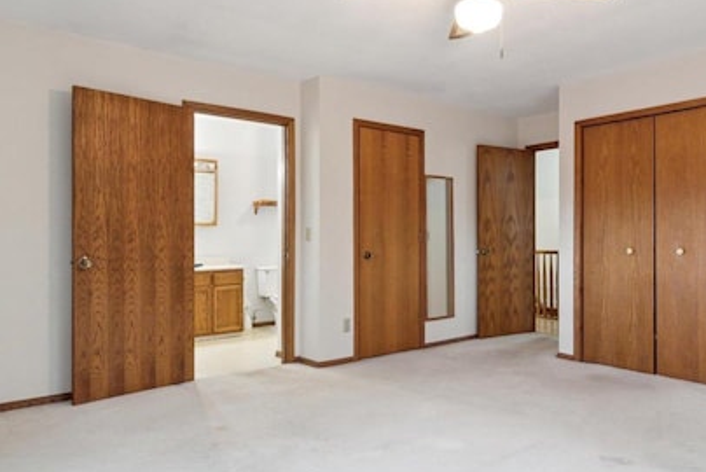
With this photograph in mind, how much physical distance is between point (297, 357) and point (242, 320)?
1.58 metres

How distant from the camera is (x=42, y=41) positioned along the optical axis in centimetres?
375

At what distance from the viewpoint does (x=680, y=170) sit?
4.08 meters

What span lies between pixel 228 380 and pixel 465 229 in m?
2.81

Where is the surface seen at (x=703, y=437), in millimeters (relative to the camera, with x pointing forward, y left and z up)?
(2914, -1870, -1075)

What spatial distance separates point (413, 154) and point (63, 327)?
3.19m

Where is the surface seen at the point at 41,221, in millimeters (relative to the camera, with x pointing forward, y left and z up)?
(3759, 1988, 99)

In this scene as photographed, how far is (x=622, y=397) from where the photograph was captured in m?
3.67

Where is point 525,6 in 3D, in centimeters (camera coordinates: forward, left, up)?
(318, -100, 133)

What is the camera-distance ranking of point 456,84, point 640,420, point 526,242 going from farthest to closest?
point 526,242, point 456,84, point 640,420

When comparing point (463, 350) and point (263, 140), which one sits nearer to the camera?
point (463, 350)

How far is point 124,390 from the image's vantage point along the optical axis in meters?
3.93

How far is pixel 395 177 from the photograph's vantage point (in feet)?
17.1

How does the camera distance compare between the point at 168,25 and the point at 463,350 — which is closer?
the point at 168,25

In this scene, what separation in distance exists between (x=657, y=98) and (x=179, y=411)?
13.4 ft

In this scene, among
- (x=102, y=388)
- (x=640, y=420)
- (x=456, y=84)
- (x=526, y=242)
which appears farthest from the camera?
(x=526, y=242)

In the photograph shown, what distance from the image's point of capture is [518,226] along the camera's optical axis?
612 cm

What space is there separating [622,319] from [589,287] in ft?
1.21

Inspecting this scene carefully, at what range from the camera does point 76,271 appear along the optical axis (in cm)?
370

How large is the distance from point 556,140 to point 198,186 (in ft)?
13.2

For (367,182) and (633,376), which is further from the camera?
(367,182)

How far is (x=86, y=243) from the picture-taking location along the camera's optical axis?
374cm

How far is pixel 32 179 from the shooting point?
3.73m
